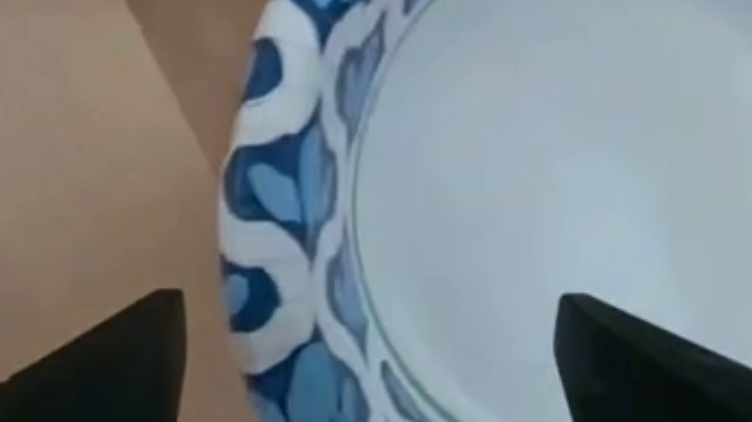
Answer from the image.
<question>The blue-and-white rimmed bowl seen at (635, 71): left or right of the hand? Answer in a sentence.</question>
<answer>Aligning the TCP with the blue-and-white rimmed bowl seen at (635, 71) requires a shift to the right.</answer>
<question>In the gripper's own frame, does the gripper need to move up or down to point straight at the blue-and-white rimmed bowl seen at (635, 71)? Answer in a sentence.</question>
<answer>In the tool frame, pointing straight at the blue-and-white rimmed bowl seen at (635, 71) requires the gripper to move up.</answer>
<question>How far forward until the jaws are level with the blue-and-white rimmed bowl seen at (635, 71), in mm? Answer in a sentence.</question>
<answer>The forward offset of the blue-and-white rimmed bowl seen at (635, 71) from the gripper's fingertips along the gripper's pointing direction is 75mm.</answer>
